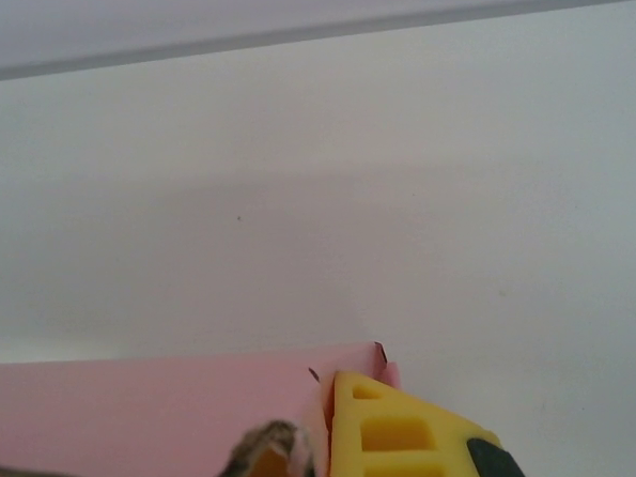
Along the viewing direction, how far away is point (431, 417)?
7.1 cm from the camera.
How far does the camera sit from point (127, 3)?
Estimated at 36.9 cm.
Is point (470, 164) in excess of 10 cm from the lens? Reply YES or NO.
YES
Can you tell how far point (503, 301) is from the camera?
21.8 cm.
Depth check: which is nearer the camera, point (486, 245) or point (16, 188)?
Point (486, 245) sits closer.
At what distance from the camera does point (331, 219) appear?
I'd estimate 25.9 cm.
